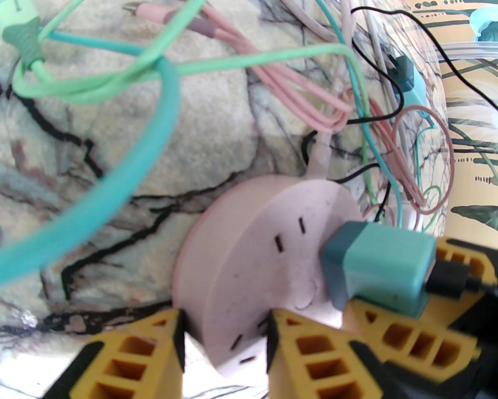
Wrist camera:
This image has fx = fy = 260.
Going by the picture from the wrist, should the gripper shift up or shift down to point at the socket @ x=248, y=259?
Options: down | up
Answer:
up
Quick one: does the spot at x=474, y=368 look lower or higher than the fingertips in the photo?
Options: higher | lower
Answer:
lower
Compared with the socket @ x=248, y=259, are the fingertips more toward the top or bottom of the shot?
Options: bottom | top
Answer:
bottom
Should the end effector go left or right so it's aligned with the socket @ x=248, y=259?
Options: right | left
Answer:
right
